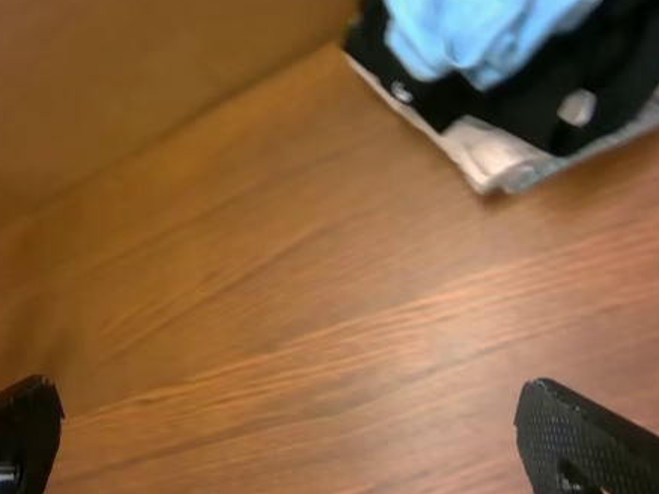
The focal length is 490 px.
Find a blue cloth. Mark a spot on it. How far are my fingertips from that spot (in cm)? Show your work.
Where the fingertips would meet: pixel (286, 403), depth: about 9.5 cm
Blue cloth: pixel (480, 6), depth: about 37.9 cm
Forward = object depth - fingertip depth = 37.9 - 9.5 = 28.4 cm
Right of the fingertips: about 15.1 cm
Down from the fingertips: about -20.4 cm
Straight-line distance = sqrt(forward^2 + right^2 + down^2) = sqrt(28.4^2 + 15.1^2 + (-20.4)^2) = 38.1 cm
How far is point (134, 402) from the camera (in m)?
0.639
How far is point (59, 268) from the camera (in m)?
0.780
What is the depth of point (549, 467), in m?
0.084
